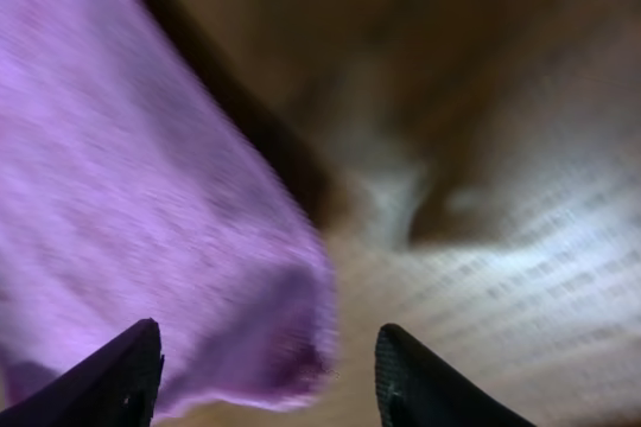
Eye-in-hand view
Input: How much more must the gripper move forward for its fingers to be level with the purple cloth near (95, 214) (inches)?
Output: 2.5 in.
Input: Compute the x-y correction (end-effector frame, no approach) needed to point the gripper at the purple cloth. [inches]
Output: Left 2.7 in; up 0.3 in.
